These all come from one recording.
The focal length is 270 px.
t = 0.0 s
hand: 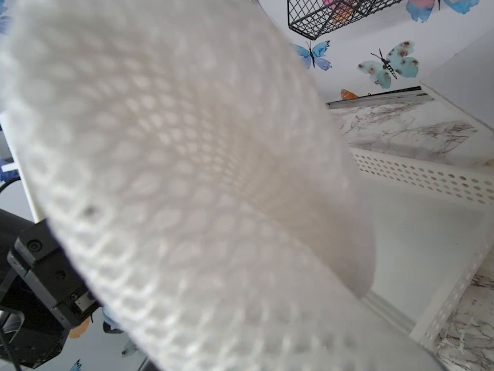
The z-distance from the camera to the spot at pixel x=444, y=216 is forty-one centimetres.
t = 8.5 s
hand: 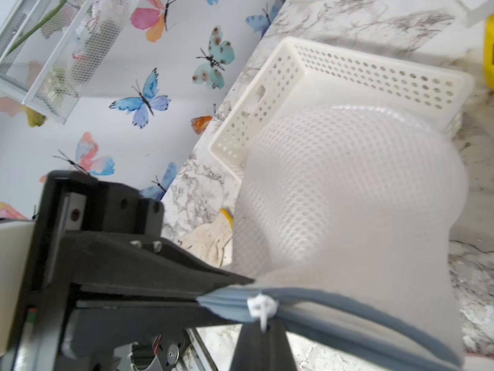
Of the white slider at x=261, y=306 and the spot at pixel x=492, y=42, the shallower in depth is the white slider at x=261, y=306.
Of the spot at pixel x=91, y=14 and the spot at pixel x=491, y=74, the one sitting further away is the spot at pixel x=91, y=14.
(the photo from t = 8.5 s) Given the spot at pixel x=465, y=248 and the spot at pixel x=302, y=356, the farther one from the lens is the spot at pixel x=302, y=356.
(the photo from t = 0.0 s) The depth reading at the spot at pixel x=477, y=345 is thirty-one centimetres.
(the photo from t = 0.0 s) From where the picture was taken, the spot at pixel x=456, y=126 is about forty-nine centimetres away.
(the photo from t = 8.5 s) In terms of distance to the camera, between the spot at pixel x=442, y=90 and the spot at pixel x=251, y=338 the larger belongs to the spot at pixel x=442, y=90.
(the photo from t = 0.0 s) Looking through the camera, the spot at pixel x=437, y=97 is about thirty-six centimetres away.
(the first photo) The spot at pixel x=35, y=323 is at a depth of twenty-four centimetres.
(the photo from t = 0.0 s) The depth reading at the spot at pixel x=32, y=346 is twenty-five centimetres.
